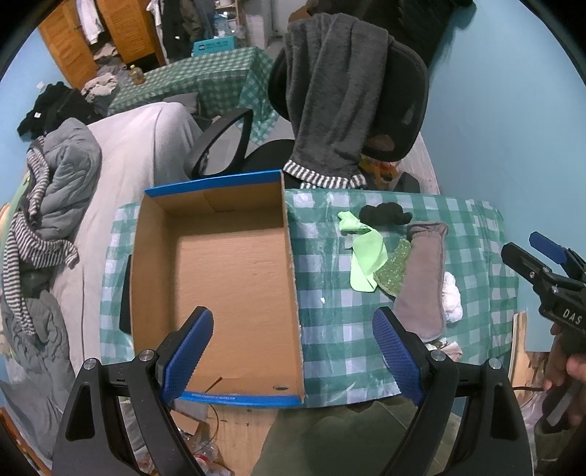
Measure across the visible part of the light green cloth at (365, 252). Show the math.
Actual span ≈ 12.2 cm
Edge pixels: (359, 221), (373, 291)
Apparent span = sqrt((373 - 359)^2 + (291 - 221)^2) = 71 px
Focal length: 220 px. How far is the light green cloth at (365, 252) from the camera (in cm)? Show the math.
Depth = focal length * actual span / apparent span = 220 * 12.2 / 71 = 37.8 cm
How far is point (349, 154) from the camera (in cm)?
61.6
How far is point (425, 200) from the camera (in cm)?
41.3
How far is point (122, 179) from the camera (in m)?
0.71
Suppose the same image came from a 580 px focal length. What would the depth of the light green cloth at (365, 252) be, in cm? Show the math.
Depth = focal length * actual span / apparent span = 580 * 12.2 / 71 = 99.7 cm
